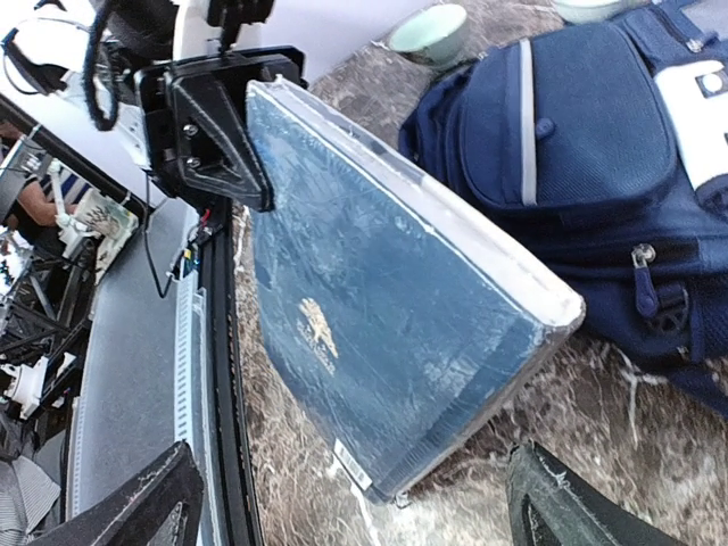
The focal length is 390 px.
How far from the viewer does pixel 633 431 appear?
7.47 inches

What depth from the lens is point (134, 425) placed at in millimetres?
482

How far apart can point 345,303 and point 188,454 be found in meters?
0.080

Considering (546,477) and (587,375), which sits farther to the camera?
(587,375)

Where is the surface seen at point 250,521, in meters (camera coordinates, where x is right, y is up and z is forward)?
(-0.097, -0.235, 0.309)

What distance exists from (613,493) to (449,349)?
0.625ft

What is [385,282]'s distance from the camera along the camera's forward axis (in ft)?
0.396

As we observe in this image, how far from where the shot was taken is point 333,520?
0.888 feet

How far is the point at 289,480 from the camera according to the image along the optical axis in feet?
1.023

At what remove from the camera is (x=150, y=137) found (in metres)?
0.183

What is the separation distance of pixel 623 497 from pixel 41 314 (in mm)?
3933

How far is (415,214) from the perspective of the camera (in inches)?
3.90

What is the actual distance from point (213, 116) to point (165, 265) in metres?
0.576

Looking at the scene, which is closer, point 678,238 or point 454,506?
point 678,238

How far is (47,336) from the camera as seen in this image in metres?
2.689

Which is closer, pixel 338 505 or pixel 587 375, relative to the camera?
pixel 587 375

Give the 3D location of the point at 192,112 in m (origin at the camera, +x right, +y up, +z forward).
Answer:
(-0.077, 0.077, 0.164)
